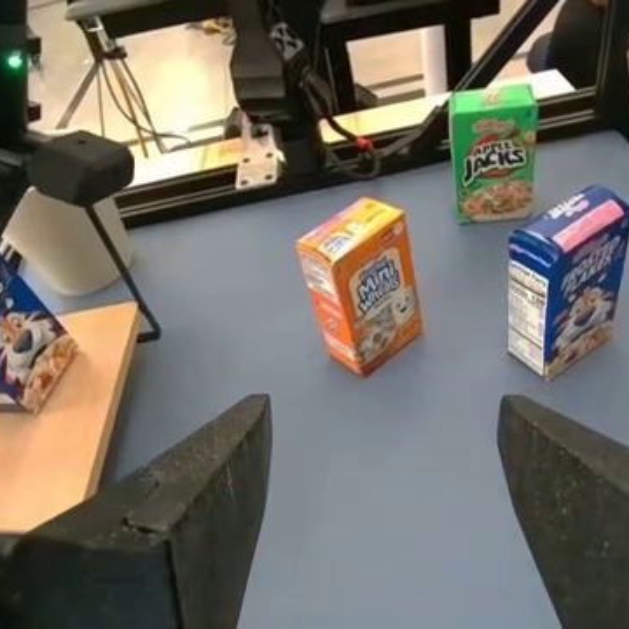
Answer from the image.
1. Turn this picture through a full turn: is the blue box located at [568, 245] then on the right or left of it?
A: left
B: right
B
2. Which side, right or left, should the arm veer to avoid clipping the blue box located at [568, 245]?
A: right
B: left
B
